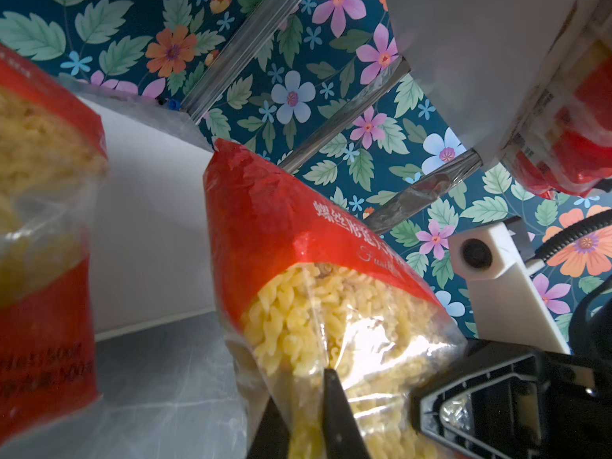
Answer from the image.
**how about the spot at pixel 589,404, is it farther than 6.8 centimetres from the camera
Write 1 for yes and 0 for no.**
1

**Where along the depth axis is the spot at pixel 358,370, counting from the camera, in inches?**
approximately 4.1 inches

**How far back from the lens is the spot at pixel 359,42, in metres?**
approximately 0.464 metres

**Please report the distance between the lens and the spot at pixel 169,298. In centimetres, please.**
approximately 20.4 centimetres

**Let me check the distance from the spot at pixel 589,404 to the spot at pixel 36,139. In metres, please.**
approximately 0.306 metres

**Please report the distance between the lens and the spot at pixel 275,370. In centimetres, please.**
approximately 7.8 centimetres

